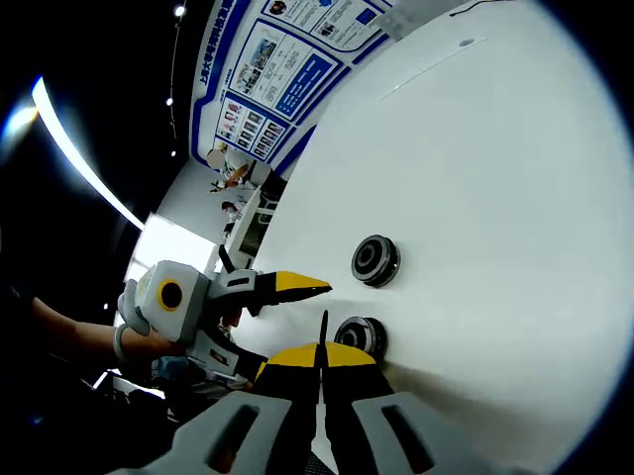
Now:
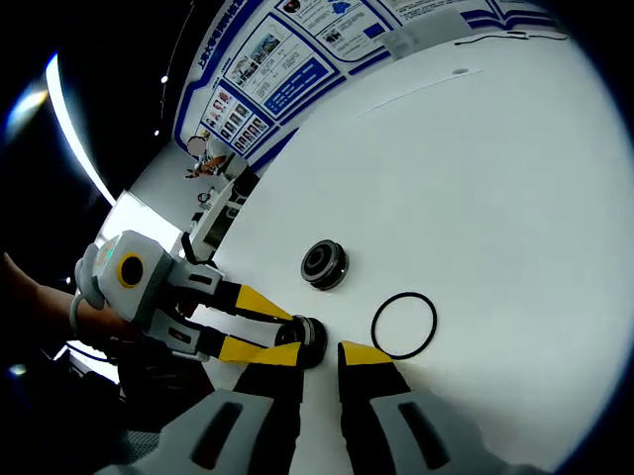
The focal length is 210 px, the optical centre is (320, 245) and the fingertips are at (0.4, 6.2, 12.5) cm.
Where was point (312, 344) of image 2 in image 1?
[375, 346]
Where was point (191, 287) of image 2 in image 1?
[231, 292]
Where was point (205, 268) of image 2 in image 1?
[242, 271]
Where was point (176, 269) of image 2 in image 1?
[214, 286]
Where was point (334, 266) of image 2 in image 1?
[387, 262]
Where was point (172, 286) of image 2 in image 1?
[212, 299]
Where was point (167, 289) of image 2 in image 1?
[208, 303]
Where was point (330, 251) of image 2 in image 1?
[380, 247]
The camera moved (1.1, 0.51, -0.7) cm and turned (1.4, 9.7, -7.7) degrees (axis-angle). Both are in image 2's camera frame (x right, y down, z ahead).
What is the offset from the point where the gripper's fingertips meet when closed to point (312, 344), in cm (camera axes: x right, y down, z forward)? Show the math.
Same point in image 1: (375, 346)
Lens distortion: too large to triangulate
Estimated depth ≈ 13.7 cm
Right of the camera ≈ -0.6 cm
Down from the camera ≈ 7.1 cm
Offset = (right, down, depth) − fingertips = (-0.6, 7.1, 13.7) − (0.4, 6.2, 12.5) = (-1.0, 0.9, 1.2) cm
Would closing now pinch that exact spot? maybe
